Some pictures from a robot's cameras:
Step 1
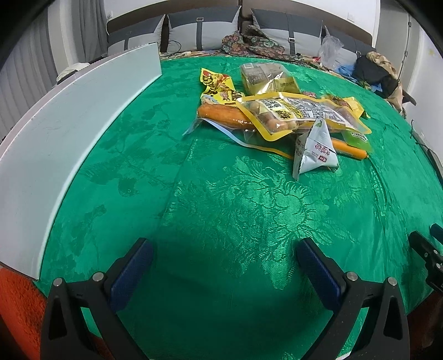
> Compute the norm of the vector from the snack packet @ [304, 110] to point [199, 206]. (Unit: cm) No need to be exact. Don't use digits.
Fourteen centimetres.
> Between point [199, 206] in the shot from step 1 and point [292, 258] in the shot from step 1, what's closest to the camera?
Point [292, 258] in the shot from step 1.
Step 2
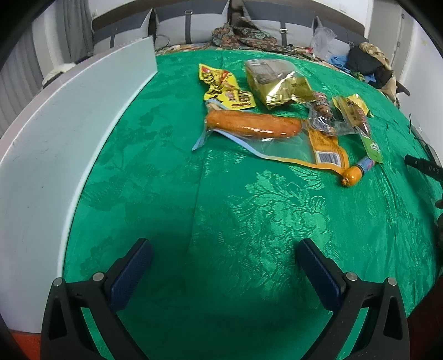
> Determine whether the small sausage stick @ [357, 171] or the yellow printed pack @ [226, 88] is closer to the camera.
The small sausage stick.
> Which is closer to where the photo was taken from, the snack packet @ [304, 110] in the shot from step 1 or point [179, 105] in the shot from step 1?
The snack packet @ [304, 110] in the shot from step 1.
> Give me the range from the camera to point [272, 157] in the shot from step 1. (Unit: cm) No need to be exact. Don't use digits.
Seventeen centimetres.
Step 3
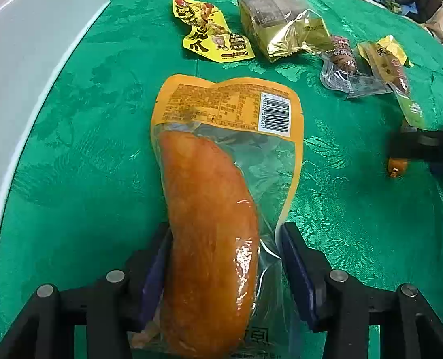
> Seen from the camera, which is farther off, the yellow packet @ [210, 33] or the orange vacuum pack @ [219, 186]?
The yellow packet.
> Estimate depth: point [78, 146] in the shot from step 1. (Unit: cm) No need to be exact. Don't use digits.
Seventeen centimetres.
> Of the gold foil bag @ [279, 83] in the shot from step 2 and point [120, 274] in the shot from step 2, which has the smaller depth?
Point [120, 274] in the shot from step 2.
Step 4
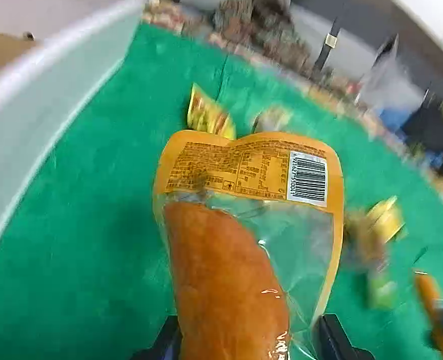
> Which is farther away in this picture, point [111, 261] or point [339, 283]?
Point [339, 283].
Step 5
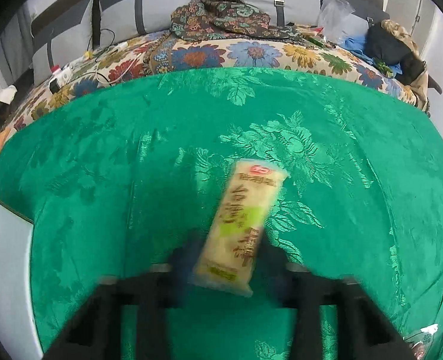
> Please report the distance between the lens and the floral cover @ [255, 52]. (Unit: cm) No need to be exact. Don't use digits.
Forty-seven centimetres.
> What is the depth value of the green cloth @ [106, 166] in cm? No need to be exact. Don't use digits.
Sixteen centimetres.
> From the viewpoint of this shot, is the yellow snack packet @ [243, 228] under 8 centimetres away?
No.
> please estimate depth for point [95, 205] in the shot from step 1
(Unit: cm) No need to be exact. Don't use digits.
Fourteen centimetres.
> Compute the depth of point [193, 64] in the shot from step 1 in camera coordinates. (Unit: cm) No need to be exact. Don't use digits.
Forty-two centimetres.
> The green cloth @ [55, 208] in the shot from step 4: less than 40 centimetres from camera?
Yes.
